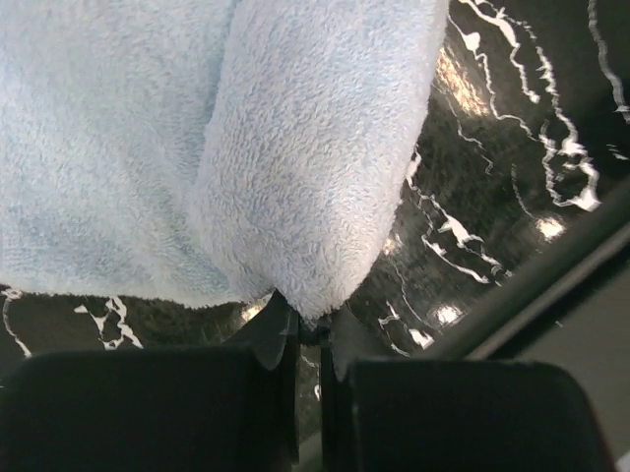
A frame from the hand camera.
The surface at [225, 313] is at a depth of 6.7 inches.
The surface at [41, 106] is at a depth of 4.8 inches.
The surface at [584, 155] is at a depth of 7.0 inches.
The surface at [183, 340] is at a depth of 6.7 inches.
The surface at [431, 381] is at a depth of 1.3 inches.
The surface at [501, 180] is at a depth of 6.9 inches.
